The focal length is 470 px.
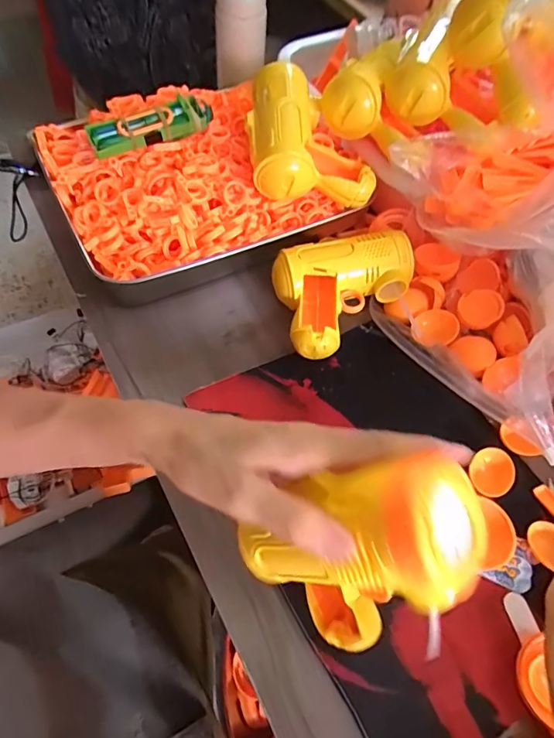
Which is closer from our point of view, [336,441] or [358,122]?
[336,441]

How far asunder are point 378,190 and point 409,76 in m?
0.100

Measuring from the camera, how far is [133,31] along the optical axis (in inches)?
34.05

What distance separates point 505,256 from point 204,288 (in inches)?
11.63

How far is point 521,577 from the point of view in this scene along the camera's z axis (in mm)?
358

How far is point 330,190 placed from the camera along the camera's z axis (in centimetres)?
45.5

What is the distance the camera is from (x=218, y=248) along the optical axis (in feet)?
1.436

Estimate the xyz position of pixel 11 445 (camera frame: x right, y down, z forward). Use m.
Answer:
(-0.156, 0.045, 0.278)

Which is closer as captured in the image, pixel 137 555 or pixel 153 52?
pixel 137 555

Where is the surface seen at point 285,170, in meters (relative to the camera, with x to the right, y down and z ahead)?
(0.007, -0.176, 0.420)

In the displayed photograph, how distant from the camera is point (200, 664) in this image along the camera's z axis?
0.442m

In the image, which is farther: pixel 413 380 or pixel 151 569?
pixel 413 380

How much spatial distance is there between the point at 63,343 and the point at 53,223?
0.213 meters

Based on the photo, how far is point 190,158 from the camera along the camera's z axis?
466 millimetres

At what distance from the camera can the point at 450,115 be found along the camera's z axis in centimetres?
43.9

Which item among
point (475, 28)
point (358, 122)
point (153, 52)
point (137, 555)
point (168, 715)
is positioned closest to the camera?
point (168, 715)

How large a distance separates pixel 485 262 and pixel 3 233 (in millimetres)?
1299

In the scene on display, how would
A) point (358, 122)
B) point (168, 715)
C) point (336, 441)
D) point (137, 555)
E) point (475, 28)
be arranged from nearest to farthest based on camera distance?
point (336, 441) < point (168, 715) < point (475, 28) < point (358, 122) < point (137, 555)

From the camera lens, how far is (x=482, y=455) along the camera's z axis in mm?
397

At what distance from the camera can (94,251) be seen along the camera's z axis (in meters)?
0.438

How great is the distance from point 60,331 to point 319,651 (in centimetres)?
56.1

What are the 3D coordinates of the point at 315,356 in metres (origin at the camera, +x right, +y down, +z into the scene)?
(0.034, -0.011, 0.418)

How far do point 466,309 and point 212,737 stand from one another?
0.425m
